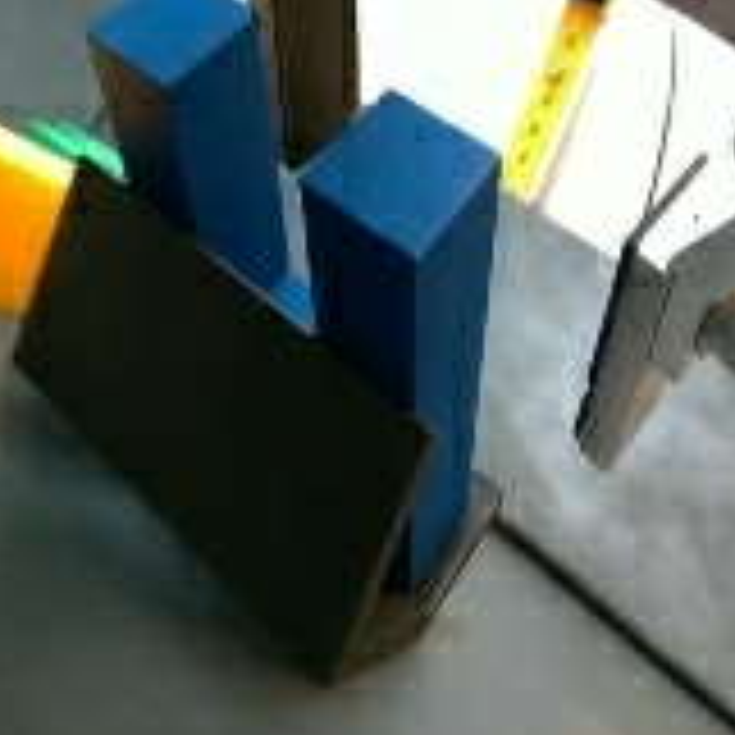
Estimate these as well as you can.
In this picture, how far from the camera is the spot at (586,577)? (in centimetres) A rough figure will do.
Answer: 36 centimetres
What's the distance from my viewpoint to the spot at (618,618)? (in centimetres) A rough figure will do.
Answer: 35 centimetres
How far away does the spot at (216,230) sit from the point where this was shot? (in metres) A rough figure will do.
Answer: 0.19 metres
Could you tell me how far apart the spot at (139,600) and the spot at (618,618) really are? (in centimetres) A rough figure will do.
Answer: 27 centimetres
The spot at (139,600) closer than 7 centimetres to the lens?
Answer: no
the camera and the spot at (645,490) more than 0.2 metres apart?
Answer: yes
